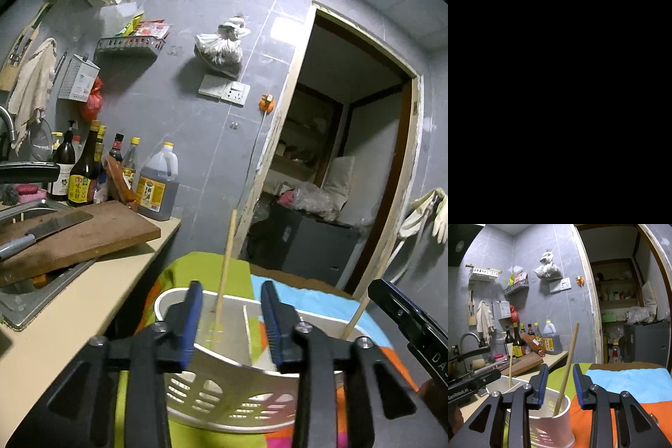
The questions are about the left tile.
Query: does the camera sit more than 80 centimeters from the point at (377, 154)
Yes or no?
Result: Yes
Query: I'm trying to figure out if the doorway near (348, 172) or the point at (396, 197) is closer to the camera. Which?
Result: The nearer one is the point at (396, 197).
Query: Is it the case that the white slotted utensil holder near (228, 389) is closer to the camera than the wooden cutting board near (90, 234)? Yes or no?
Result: Yes
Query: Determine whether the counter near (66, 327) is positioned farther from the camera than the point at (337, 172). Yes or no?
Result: No
